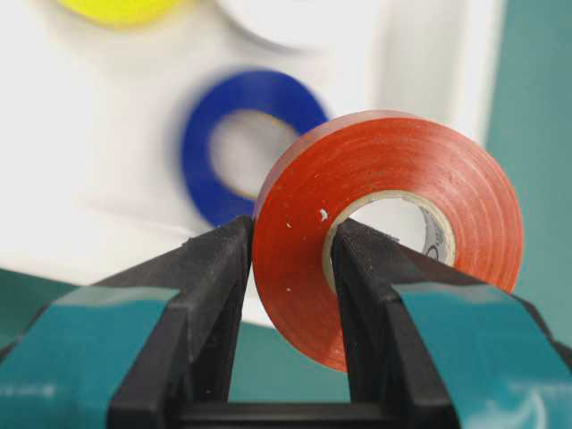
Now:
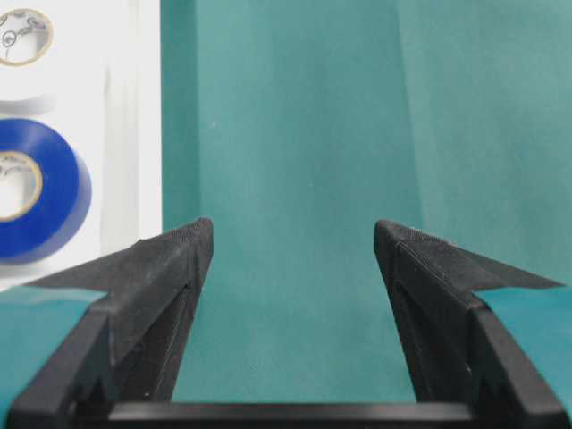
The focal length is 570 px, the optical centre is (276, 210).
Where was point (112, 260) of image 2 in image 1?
on the gripper
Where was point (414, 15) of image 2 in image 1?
out of view
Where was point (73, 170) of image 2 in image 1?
hidden
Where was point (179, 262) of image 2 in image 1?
on the gripper
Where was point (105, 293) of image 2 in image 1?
on the gripper
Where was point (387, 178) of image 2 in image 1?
out of view
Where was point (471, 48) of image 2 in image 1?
out of view
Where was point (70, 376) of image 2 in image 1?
on the gripper
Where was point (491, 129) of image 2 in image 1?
out of view
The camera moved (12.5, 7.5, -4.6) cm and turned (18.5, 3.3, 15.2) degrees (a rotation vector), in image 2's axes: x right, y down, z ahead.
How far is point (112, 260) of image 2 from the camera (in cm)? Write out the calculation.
In image 1: it moves with the camera, so can't triangulate
Depth by eye ≈ 12.0 cm
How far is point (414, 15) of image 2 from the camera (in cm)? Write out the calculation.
In image 1: out of view, so can't triangulate
Depth by eye ≈ 33.2 cm
